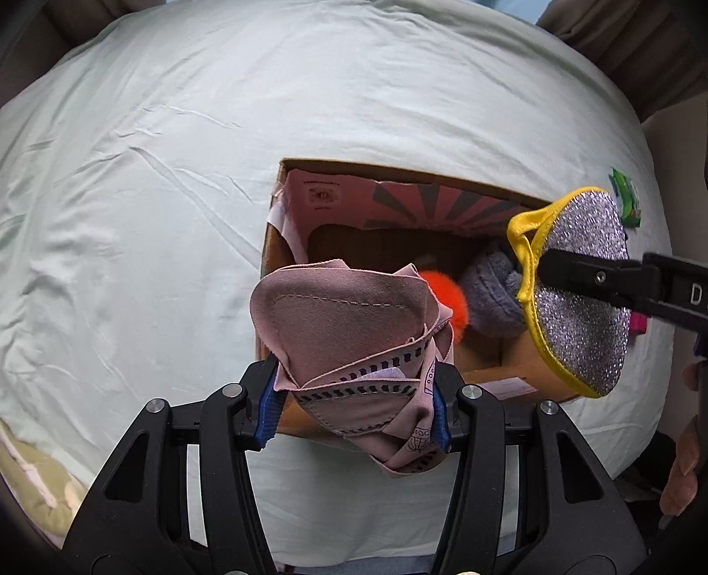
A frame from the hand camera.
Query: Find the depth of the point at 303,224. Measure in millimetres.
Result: Approximately 220 millimetres.
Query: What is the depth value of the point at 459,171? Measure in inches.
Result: Approximately 11.0 inches.
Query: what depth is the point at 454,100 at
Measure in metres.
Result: Approximately 0.299 metres.
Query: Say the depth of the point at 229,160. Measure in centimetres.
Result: Approximately 26.5 centimetres.
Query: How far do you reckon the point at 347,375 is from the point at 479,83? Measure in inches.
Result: Approximately 17.7 inches.
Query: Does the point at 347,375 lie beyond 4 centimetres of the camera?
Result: Yes.
